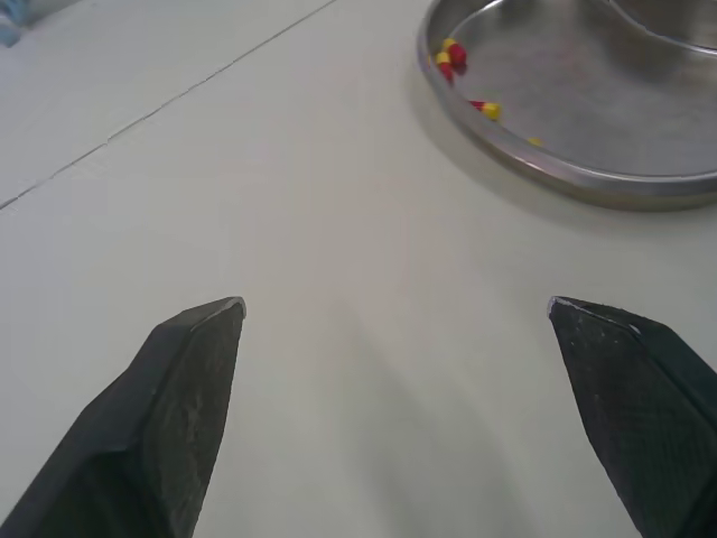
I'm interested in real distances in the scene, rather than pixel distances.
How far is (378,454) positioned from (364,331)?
0.151 feet

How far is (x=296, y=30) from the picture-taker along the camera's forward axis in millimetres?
311

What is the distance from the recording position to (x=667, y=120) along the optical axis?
0.632ft

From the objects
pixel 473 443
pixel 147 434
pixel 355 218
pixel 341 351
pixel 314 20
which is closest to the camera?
pixel 147 434

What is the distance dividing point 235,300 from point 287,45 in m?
0.27

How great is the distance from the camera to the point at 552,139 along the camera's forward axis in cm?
20.2

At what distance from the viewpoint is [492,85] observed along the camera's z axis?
226 mm

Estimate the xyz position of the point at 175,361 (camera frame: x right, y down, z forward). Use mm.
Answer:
(-28, 14, 66)

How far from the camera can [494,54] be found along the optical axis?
0.776 feet

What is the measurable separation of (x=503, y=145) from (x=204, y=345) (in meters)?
0.16

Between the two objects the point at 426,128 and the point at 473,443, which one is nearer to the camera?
the point at 473,443

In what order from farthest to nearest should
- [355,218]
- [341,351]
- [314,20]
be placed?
1. [314,20]
2. [355,218]
3. [341,351]

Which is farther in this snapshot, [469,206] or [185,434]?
[469,206]

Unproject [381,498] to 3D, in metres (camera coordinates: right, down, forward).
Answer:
(0.007, 0.076, 0.146)

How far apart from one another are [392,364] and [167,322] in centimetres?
10.4

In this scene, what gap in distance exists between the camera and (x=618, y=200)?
0.556ft

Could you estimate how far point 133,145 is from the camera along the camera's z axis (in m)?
0.29

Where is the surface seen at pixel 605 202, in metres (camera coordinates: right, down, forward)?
(0.096, -0.026, 0.171)

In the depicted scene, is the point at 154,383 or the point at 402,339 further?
the point at 402,339

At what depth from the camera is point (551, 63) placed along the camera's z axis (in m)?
0.23

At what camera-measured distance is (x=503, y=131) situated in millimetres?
191

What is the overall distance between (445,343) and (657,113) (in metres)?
0.14

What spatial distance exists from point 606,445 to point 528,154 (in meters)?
0.14
